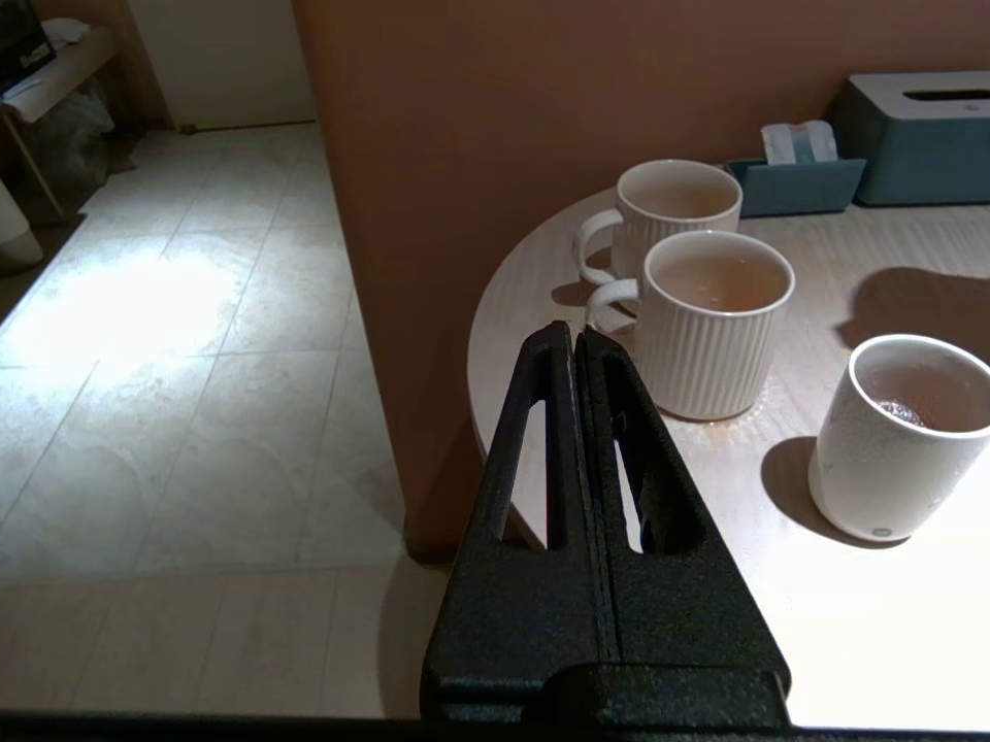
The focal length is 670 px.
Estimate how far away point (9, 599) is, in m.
1.181
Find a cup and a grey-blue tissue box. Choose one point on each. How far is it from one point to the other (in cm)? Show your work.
Cup: pixel (921, 400), depth ≈ 37.7 cm
Grey-blue tissue box: pixel (953, 132), depth ≈ 60.9 cm
Gap in the image plane ≈ 29.5 cm
Depth gap = 60.9 − 37.7 = 23.2 cm
Straight-line distance = √(gap in the image plane² + depth gap²) = √(29.5² + 23.2²) = 37.5 cm
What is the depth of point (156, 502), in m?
1.311
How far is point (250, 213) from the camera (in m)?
2.099
